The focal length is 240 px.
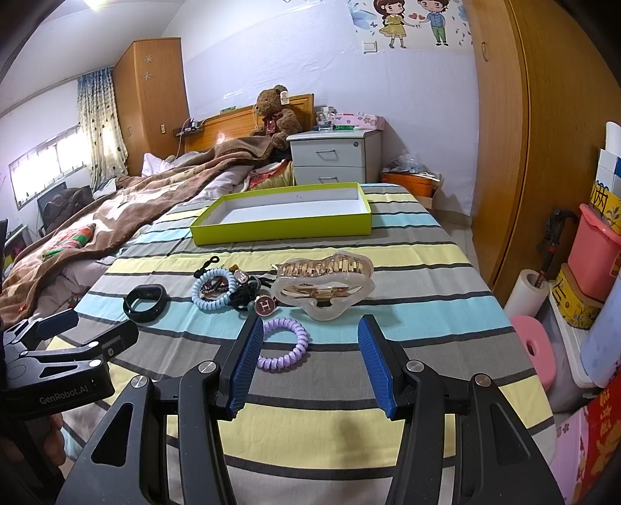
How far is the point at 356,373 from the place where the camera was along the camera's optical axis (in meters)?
0.16

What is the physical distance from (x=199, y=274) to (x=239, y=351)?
213 millimetres

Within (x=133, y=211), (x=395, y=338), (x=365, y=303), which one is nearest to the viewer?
(x=395, y=338)

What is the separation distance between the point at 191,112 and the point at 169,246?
231.4 centimetres

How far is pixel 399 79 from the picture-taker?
1051 millimetres

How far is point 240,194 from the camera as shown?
1.505ft

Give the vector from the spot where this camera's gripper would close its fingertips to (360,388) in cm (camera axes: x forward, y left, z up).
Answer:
(2.0, -3.5, -5.4)

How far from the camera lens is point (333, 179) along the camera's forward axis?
1138 millimetres

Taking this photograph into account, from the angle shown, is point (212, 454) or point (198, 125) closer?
point (212, 454)

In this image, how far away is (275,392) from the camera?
0.504 ft

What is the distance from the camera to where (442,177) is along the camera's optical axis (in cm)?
125.1

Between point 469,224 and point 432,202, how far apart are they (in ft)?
1.38

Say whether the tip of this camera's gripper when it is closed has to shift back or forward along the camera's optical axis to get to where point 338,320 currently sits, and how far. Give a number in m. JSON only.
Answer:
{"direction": "forward", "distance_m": 0.078}

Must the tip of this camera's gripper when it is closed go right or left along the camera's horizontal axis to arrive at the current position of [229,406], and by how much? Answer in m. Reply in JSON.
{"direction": "left", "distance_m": 0.026}

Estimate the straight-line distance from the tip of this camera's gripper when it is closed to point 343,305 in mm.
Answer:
87

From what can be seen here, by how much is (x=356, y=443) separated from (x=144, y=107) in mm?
2580

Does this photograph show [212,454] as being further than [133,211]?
No

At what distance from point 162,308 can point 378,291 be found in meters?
0.24

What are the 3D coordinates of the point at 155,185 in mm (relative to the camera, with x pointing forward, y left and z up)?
(1247, 984, 480)

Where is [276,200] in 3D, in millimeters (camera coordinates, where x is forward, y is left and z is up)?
(460, 63, 119)

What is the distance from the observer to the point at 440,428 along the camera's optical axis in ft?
0.15

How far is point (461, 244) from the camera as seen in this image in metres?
1.15

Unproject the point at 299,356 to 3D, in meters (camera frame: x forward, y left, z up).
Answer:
(0.175, 0.008, -0.074)

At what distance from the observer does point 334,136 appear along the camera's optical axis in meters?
1.01

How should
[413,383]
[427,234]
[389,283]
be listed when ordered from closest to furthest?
[413,383]
[389,283]
[427,234]

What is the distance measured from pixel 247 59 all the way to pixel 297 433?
2.18 meters
